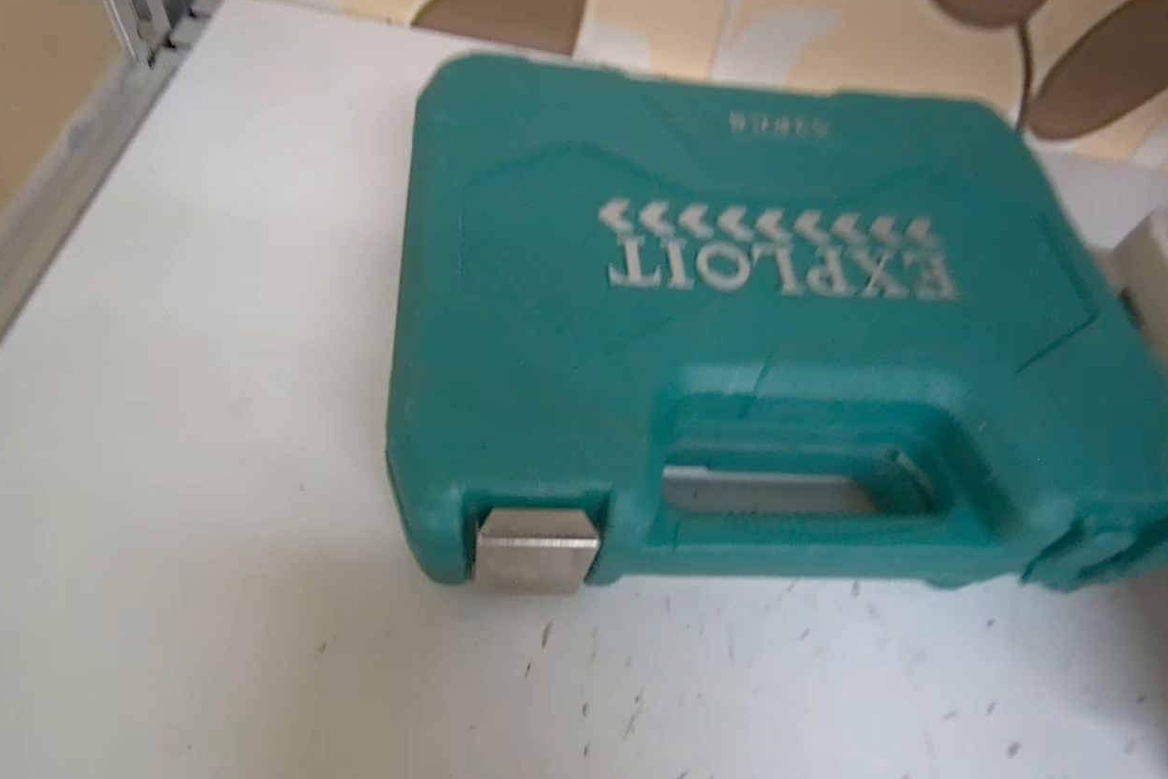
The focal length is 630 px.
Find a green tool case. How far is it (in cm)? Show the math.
Position in the image: (760, 356)
Opposite edges: (396, 318), (1135, 325)
Size in the image = sqrt((1135 - 396)^2 + (325 - 318)^2) = 739 px
Actual size ≈ 23.6 cm
Distance = focal length * actual size / size in the image = 630 * 23.6 / 739 = 20.1 cm
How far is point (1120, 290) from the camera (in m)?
0.23
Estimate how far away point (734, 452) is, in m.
0.20
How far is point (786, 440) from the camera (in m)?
0.19
